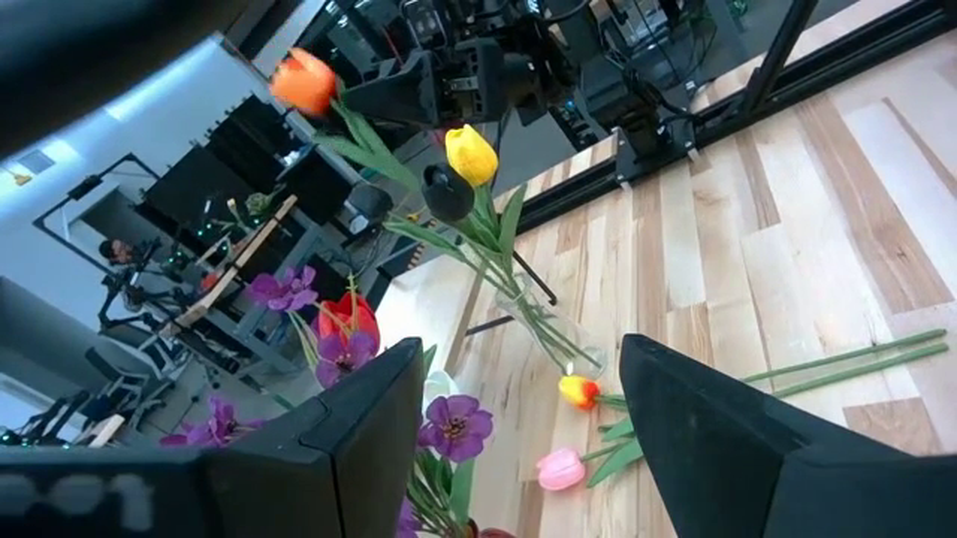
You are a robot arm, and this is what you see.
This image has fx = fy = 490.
Along the tool axis, the long leaf @ (513, 208) sits beyond the tool tip by 316 millimeters.
Along the tool axis, the green plastic tulip stem @ (935, 334) sits beyond the tool tip by 219 millimeters.
The lateral shift required before the jaws line up with the green plastic tulip stem @ (935, 334) is 321 millimeters to the right.
